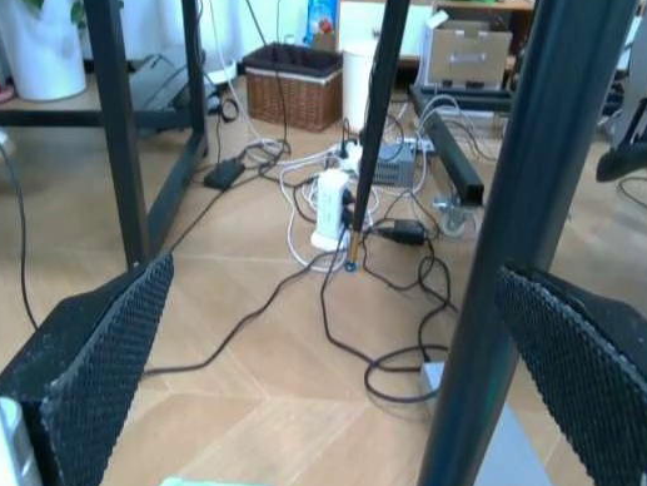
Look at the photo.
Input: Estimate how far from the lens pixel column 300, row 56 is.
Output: The depth is 2.08 meters.
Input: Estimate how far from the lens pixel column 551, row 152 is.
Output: The depth is 0.24 meters.
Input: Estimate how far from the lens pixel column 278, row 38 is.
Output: The depth is 2.51 meters.
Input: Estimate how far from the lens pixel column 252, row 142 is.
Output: The depth is 1.77 meters.
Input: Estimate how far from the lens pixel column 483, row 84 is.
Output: The depth is 2.09 meters.
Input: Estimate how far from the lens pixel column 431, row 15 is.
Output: The depth is 2.14 meters.
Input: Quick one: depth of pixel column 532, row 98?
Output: Estimated at 0.24 meters.
